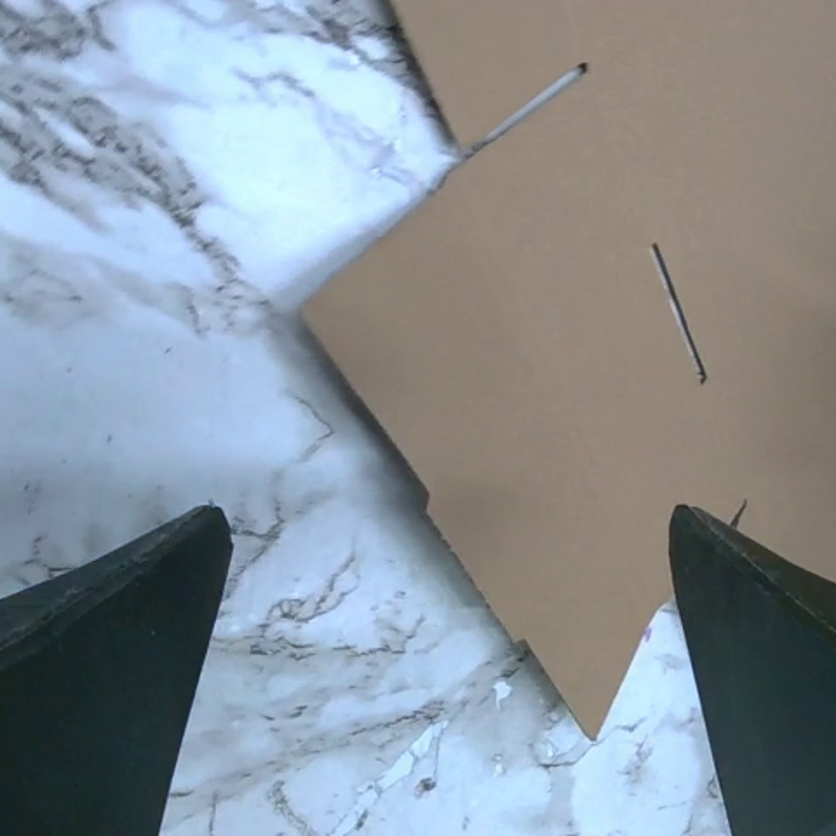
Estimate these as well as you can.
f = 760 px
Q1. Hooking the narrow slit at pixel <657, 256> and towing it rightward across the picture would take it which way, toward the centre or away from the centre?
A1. away from the centre

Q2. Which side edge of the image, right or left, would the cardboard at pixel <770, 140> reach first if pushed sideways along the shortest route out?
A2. right

